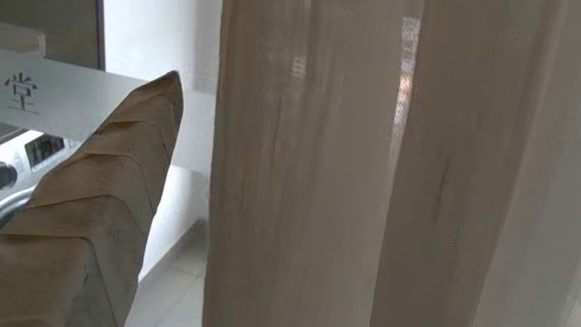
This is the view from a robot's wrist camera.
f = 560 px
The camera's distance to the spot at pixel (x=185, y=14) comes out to 1.94 m.
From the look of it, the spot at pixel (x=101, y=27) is 1.55 m from the camera.
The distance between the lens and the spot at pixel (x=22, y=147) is 1.36 m.
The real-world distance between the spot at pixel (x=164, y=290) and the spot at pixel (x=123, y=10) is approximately 1.01 m.
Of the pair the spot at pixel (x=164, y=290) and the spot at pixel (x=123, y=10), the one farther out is the spot at pixel (x=164, y=290).
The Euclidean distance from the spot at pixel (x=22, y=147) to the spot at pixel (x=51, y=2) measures 0.44 m.
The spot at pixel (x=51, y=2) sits 1.56 m from the camera.
